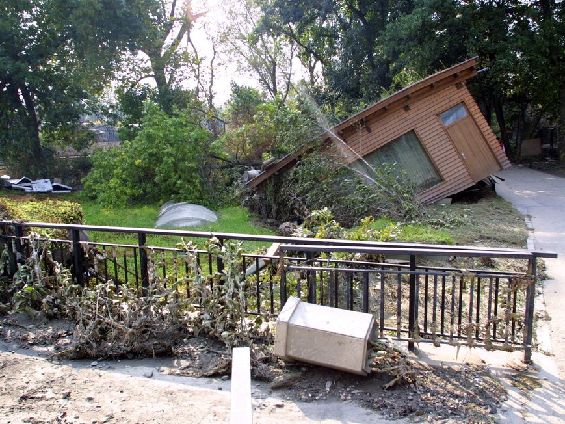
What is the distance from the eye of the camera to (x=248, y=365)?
6.01ft

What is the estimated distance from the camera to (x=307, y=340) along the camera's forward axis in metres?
3.31

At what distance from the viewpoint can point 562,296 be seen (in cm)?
547

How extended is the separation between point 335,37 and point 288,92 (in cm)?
1257

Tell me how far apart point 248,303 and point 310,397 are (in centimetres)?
142

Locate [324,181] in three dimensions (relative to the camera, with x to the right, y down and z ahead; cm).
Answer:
(107, -78, 1176)

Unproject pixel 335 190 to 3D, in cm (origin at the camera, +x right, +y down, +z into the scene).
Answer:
(132, -54, 1151)

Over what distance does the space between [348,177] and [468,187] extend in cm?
389

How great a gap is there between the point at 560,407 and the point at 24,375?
3852 mm

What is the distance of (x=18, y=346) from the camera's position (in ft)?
13.8

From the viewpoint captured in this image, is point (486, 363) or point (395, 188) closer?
point (486, 363)

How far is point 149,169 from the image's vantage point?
16.7 meters

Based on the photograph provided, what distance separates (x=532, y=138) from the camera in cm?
2769

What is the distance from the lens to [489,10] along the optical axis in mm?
20431

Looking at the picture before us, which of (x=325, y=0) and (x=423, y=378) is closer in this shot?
(x=423, y=378)

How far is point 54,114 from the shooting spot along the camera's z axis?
69.9 ft

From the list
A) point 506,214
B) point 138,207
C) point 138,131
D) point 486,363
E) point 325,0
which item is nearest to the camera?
point 486,363

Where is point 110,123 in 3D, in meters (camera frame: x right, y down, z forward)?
(-8.82, -4.53, 23.94)

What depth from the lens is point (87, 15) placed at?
66.5 ft

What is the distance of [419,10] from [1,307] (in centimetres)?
1917

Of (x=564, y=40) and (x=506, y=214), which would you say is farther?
(x=564, y=40)

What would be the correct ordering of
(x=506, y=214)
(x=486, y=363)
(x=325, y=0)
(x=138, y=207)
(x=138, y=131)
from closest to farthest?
(x=486, y=363) → (x=506, y=214) → (x=138, y=207) → (x=138, y=131) → (x=325, y=0)

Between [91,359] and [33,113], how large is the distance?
2121cm
